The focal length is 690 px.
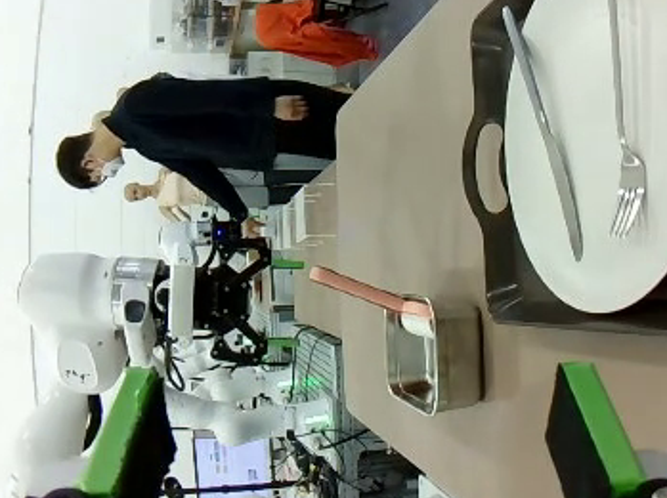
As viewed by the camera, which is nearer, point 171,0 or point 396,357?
point 396,357

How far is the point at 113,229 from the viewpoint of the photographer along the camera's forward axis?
432.8 centimetres

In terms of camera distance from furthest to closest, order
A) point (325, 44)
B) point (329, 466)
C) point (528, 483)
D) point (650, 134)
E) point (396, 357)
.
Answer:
point (325, 44)
point (329, 466)
point (396, 357)
point (528, 483)
point (650, 134)

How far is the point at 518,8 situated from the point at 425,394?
458mm

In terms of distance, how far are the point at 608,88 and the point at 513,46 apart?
0.500ft

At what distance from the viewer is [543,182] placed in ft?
1.76

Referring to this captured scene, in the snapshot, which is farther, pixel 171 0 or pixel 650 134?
pixel 171 0

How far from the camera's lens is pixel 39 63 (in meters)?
4.05

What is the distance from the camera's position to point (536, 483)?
59.3 centimetres

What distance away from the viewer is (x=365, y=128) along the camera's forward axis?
114.7 centimetres

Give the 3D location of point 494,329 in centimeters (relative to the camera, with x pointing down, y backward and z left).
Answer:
(8.2, -68.0, -16.0)

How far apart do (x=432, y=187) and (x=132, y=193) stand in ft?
12.31

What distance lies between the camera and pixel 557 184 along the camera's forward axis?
0.51 m

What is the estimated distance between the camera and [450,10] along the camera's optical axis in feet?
2.52

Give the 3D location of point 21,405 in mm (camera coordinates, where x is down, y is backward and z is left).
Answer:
(1064, -4238, 2076)

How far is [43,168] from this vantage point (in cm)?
412.9

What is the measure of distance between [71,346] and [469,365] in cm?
45.9

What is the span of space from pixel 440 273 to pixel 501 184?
198 mm

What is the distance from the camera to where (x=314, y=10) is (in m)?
3.80

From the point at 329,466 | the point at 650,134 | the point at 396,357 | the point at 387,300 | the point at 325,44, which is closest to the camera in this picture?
the point at 650,134

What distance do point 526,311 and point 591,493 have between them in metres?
0.49

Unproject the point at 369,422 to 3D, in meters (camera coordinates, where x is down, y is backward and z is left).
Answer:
(0.298, -1.162, -0.060)

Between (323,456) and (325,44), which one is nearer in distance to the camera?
(323,456)
